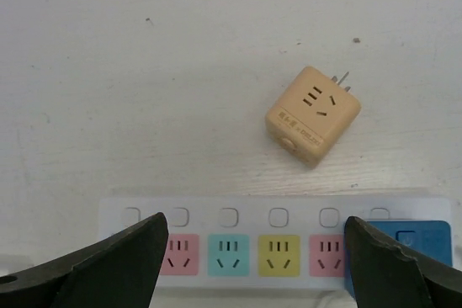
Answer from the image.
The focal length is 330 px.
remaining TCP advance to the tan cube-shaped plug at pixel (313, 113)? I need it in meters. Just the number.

0.123

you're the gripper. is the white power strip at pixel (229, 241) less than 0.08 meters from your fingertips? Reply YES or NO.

NO

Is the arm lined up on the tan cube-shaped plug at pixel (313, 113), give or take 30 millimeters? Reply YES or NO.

NO

